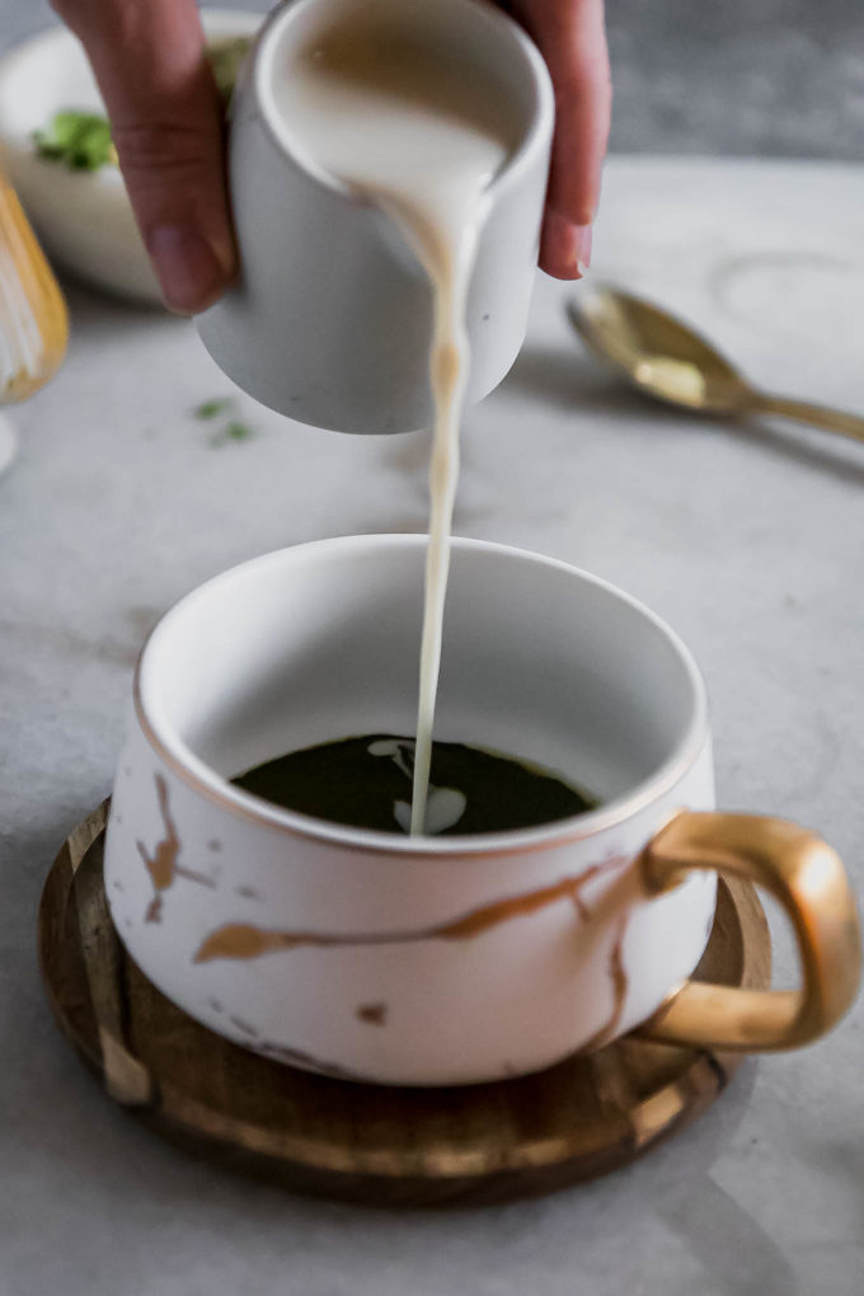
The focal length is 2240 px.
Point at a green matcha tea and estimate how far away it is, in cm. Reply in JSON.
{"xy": [389, 785], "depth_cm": 44.9}
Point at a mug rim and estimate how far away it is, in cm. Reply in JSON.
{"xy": [393, 840], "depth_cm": 36.0}
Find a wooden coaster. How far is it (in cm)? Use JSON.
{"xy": [350, 1113], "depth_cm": 38.3}
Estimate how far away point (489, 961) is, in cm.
36.8
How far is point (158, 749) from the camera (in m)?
0.378
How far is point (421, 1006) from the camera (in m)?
0.369
